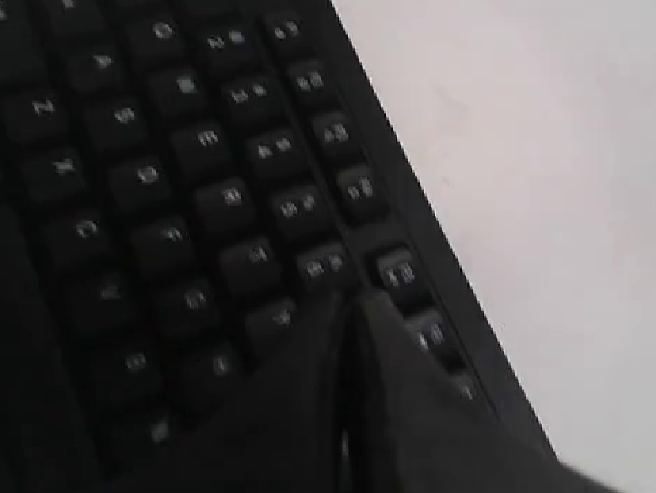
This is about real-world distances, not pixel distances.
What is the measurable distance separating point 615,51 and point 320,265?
16.0 cm

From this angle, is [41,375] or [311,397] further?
[41,375]

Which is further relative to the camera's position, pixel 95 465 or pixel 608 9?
pixel 608 9

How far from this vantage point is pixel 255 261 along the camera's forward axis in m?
0.188

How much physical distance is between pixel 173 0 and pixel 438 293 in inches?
4.60

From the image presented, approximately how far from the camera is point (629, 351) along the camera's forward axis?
23.5cm

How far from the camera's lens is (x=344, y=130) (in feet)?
0.667

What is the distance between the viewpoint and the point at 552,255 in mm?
237

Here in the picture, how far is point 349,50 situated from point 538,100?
3.18 inches

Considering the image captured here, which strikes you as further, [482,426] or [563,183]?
[563,183]

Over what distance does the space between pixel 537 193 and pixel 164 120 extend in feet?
0.426

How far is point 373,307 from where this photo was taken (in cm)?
10.8

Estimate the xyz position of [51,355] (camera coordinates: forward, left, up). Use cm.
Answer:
(17.4, 6.7, -2.6)

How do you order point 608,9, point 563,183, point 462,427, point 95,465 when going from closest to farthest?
point 462,427, point 95,465, point 563,183, point 608,9

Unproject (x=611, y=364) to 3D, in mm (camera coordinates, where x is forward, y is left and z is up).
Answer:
(232, -93, -38)

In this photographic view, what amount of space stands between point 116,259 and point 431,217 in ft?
0.293

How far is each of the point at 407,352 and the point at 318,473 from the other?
3.2 centimetres

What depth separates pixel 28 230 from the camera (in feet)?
0.595

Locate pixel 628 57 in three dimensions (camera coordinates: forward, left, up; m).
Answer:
(0.267, -0.118, 0.074)

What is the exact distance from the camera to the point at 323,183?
0.201 m

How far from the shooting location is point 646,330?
0.239 meters

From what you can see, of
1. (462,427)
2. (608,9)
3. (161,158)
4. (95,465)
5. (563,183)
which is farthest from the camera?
(608,9)

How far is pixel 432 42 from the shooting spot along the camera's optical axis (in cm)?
24.7
